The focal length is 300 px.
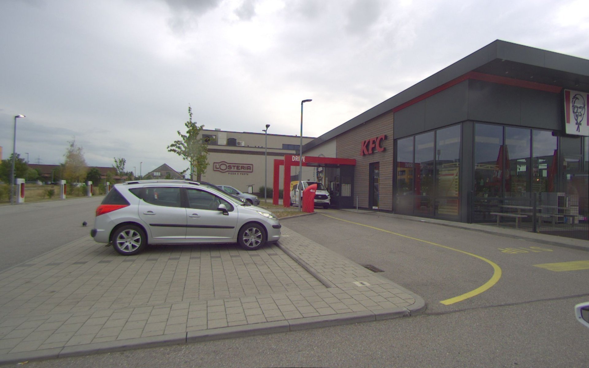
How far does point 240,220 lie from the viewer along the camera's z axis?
6.83 m

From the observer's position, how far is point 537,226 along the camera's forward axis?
11.0 meters

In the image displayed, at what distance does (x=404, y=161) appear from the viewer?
22.7 m

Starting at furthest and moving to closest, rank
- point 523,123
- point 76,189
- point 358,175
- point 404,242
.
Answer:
1. point 76,189
2. point 358,175
3. point 523,123
4. point 404,242

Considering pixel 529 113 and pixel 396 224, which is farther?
pixel 529 113

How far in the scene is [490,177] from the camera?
1870 centimetres

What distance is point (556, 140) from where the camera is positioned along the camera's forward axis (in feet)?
46.6

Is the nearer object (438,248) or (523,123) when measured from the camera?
(438,248)

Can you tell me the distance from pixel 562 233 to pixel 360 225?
6.08 metres

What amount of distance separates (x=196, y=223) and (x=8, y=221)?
35.2 ft

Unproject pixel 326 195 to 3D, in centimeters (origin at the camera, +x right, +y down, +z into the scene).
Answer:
(209, 61, 2096)

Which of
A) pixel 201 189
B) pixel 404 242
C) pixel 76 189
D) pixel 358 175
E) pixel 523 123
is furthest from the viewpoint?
pixel 76 189

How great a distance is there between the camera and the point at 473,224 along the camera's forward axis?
440 inches

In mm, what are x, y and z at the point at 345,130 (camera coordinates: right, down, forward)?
(3686, -4044, 22710)

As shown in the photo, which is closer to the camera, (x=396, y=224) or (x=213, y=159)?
(x=396, y=224)

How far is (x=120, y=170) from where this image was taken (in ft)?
160

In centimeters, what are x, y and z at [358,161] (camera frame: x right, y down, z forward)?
(424, -165, 2072)

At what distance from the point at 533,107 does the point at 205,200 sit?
14.9 metres

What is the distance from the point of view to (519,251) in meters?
6.96

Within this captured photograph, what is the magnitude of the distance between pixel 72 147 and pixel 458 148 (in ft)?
228

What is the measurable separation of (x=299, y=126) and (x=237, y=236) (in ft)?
34.5

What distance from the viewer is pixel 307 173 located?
3118 cm

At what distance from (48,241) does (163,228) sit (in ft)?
11.1
